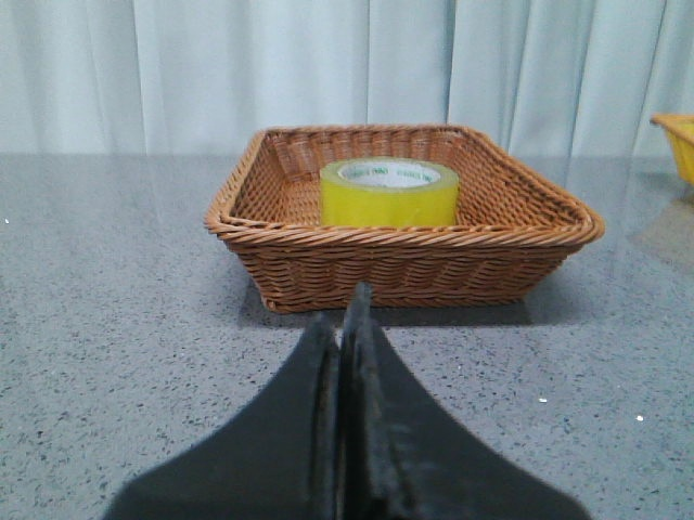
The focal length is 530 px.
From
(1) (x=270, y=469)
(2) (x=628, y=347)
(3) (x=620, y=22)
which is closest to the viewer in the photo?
(1) (x=270, y=469)

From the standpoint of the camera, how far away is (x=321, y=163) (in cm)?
60.8

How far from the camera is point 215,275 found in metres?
0.40

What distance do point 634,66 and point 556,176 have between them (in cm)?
21.9

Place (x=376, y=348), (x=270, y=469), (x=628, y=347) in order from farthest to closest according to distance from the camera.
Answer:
(x=628, y=347)
(x=376, y=348)
(x=270, y=469)

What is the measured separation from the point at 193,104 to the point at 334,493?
73.4 centimetres

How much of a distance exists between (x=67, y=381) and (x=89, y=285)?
0.393 ft

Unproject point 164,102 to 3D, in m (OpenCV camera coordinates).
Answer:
(-0.256, -0.186, 0.744)

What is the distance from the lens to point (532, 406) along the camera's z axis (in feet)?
0.86

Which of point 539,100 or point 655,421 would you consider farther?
point 539,100

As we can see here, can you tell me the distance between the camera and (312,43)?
723 mm

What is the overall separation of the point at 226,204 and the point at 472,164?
288 mm

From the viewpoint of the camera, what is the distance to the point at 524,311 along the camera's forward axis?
13.84 inches

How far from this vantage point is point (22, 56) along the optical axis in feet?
2.35

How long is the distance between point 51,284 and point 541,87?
0.67 m

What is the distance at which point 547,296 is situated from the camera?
37.4cm

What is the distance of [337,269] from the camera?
0.32 m

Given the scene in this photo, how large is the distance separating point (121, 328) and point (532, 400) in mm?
239

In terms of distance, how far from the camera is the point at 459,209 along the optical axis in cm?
51.2

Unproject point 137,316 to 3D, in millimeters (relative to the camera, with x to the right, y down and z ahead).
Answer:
(-134, 52, 341)

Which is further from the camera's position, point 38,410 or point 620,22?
point 620,22

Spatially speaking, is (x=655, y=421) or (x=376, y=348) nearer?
(x=376, y=348)

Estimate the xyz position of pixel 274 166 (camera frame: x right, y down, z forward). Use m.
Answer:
(-0.078, -0.074, 0.567)
